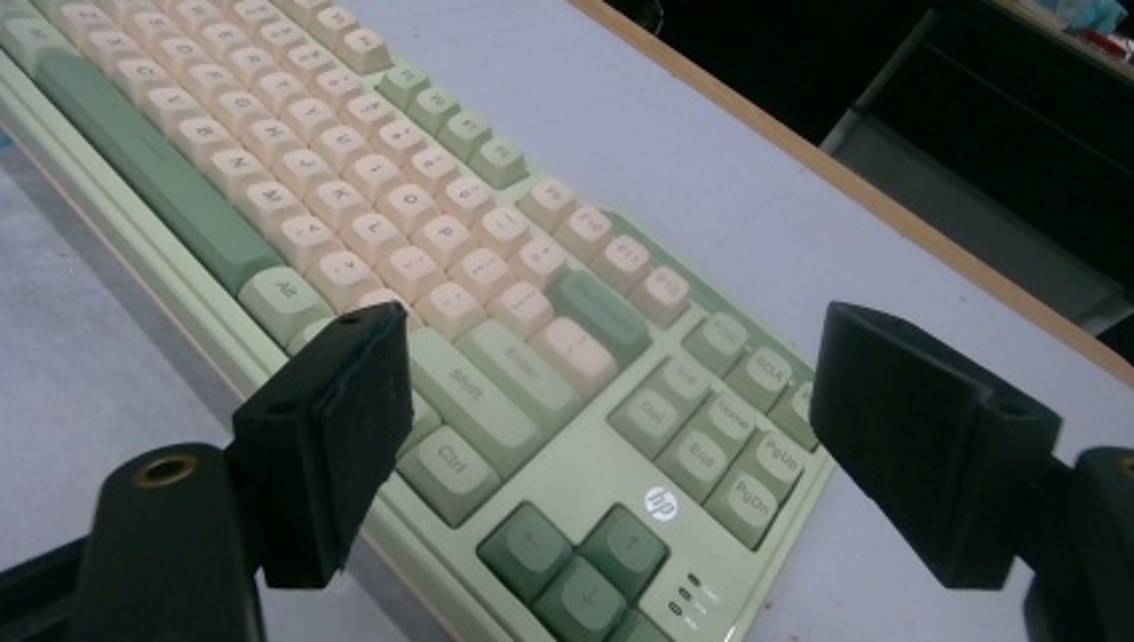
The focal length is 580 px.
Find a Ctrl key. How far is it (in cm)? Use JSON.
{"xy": [450, 474], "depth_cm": 14.9}
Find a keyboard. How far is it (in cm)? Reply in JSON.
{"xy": [298, 185], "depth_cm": 19.8}
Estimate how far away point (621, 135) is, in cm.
35.5
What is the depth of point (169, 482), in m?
0.061
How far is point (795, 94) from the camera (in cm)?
160.3
